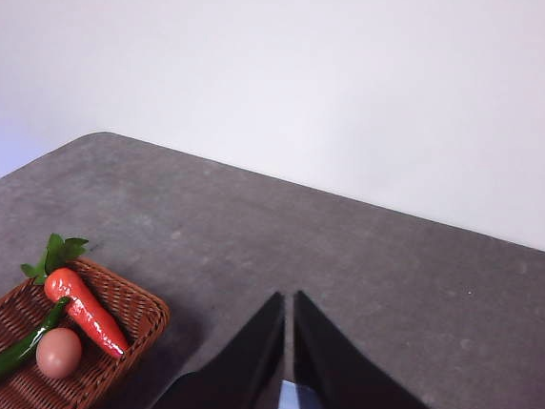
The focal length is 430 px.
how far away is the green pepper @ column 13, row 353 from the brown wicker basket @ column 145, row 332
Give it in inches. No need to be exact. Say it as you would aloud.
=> Five inches
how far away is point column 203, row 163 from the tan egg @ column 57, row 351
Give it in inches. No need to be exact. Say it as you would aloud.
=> Nineteen inches
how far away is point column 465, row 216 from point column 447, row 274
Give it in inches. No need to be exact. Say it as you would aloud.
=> Four inches
